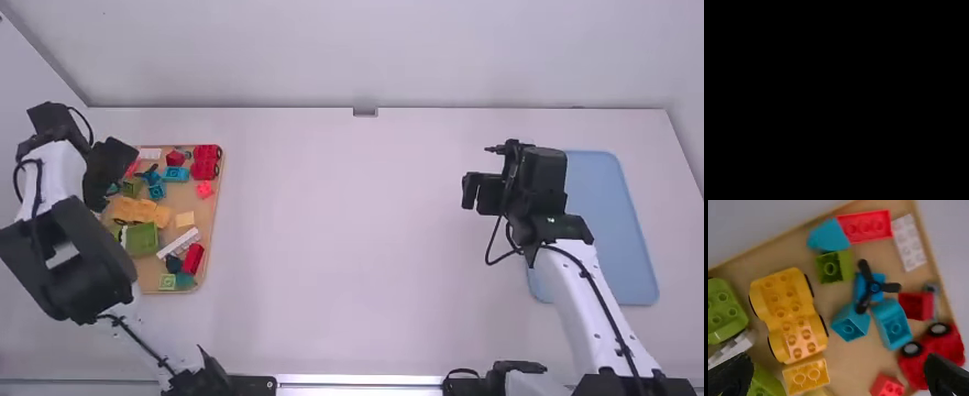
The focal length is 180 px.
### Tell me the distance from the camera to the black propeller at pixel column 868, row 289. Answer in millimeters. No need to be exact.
202 millimetres

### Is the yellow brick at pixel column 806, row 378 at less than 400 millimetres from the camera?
Yes

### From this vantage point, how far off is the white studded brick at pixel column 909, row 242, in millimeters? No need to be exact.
225 millimetres

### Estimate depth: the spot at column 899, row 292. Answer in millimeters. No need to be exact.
238 millimetres

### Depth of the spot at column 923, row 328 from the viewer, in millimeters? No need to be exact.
254 millimetres

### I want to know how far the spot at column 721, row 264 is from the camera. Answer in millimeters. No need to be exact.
181 millimetres

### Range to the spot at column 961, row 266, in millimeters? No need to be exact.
261 millimetres

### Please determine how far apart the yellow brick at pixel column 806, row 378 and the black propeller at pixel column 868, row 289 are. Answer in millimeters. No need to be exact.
122 millimetres

